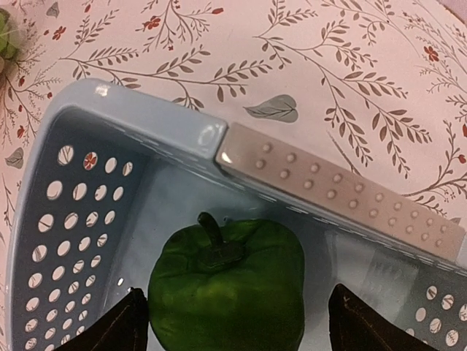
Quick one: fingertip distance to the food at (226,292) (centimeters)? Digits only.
2.3
